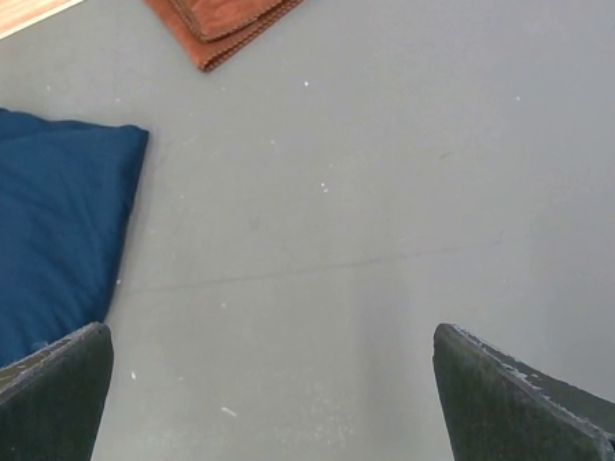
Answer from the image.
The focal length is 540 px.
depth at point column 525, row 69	37 centimetres
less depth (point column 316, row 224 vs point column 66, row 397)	point column 66, row 397
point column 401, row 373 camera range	33 centimetres
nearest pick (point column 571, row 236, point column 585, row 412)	point column 585, row 412
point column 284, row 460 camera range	33 centimetres
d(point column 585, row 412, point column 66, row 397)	10 centimetres
